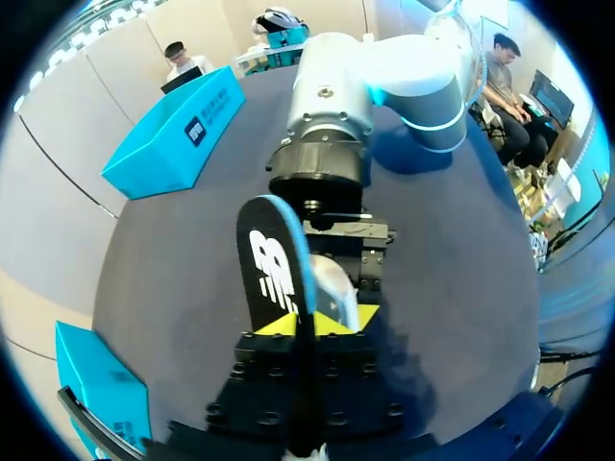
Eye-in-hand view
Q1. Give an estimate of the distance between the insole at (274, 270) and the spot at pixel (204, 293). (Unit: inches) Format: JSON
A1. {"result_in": 7.8}

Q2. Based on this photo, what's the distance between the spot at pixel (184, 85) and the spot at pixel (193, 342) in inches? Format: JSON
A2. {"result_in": 28.0}

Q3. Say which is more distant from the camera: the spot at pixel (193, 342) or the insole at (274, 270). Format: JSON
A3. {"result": "spot at pixel (193, 342)"}

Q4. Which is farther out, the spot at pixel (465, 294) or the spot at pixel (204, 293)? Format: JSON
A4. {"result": "spot at pixel (204, 293)"}

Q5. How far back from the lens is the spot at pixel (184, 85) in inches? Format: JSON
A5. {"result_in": 17.2}

